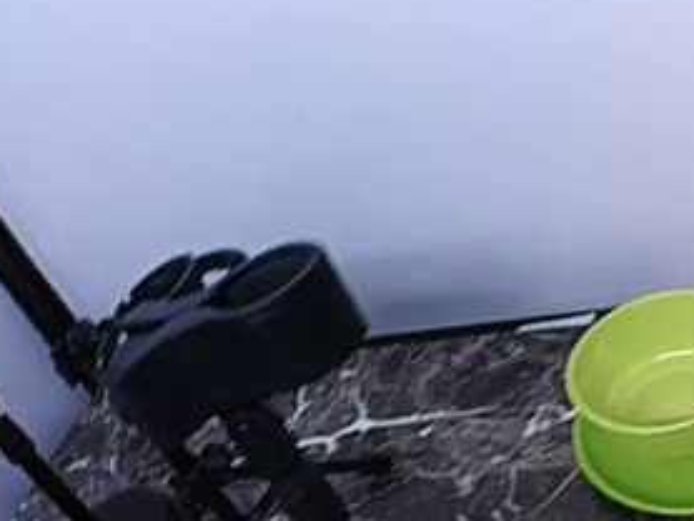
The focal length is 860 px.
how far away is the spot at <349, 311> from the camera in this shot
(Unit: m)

about 0.322 metres

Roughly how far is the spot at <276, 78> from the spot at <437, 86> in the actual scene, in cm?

about 11.8 centimetres

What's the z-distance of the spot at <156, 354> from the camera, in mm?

about 314 millimetres

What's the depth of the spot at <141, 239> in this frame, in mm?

about 758 millimetres

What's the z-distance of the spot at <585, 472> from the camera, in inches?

about 17.9 inches

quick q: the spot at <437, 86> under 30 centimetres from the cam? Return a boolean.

false

